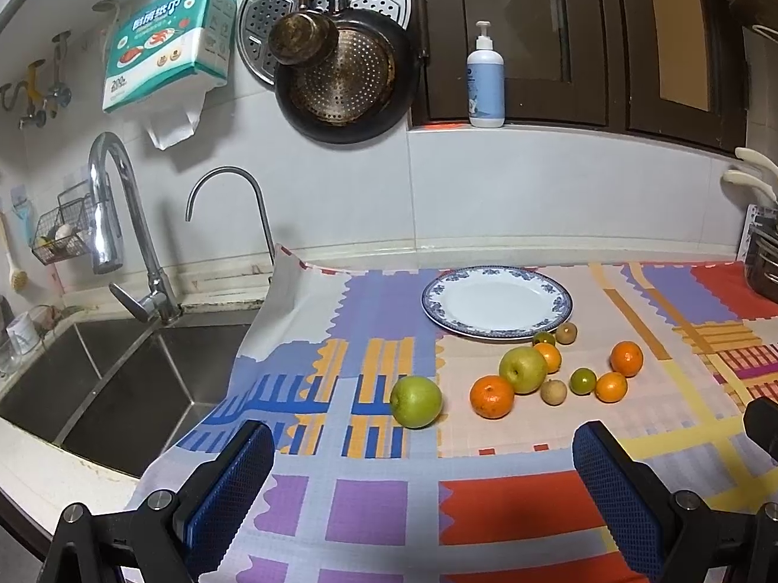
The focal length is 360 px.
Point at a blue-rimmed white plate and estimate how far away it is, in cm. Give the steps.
Position in the image: (478, 301)
Edges: (422, 303), (571, 303)
Apparent size = 571 − 422 = 149 px
Actual size ≈ 21.7 cm
Depth = focal length × actual size / apparent size = 360 × 21.7 / 149 = 52.4 cm
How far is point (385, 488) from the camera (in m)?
0.279
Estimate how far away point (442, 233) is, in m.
0.610
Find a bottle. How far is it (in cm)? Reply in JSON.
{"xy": [485, 64], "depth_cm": 45.6}
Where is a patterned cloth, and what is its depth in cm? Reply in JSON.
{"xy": [455, 541], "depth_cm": 23.3}
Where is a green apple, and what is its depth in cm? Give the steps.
Position in the image: (415, 397)
Edges: (389, 402), (442, 402)
Apparent size = 442 − 389 = 53 px
Actual size ≈ 4.8 cm
Depth = focal length × actual size / apparent size = 360 × 4.8 / 53 = 32.6 cm
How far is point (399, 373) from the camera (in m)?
0.410
